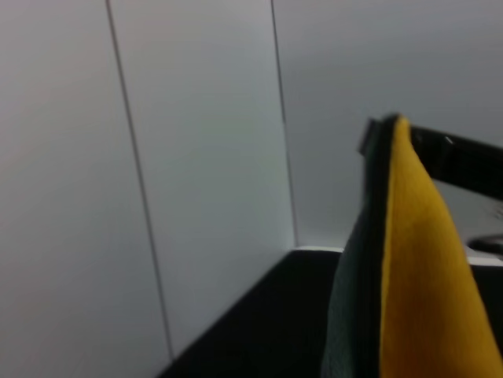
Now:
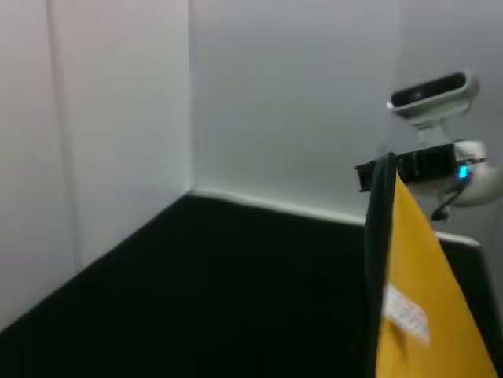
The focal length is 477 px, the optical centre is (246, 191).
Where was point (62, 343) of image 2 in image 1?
out of view
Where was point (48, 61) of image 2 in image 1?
[125, 113]
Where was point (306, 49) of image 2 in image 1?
[422, 54]
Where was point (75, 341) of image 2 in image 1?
out of view
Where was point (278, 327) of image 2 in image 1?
out of view
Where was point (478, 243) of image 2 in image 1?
out of view
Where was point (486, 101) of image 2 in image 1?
out of view
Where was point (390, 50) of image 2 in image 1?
out of view
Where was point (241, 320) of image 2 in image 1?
out of view
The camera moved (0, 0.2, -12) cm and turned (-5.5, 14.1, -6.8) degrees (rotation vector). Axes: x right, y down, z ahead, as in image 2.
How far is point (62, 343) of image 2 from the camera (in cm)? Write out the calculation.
Match in image 1: out of view, so can't triangulate
Estimated depth ≈ 59.0 cm
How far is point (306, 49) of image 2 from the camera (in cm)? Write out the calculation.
Match in image 1: (422, 54)
Lens distortion: small
Without the rotation = (422, 54) rotated by (5.5, -14.1, 6.8) degrees = (318, 28)
Parallax in y = 28 − 49 = -21 px
Pixels from centre = 28 − 191 = -163 px
Depth = (focal length × move down − pixels from centre × move ahead) ÷ parallax = (477 × 0.2 − (-163) × (-12)) ÷ (-21) = (95.4 − 1956) ÷ (-21) = -1860.6 ÷ (-21) = 88.6 cm
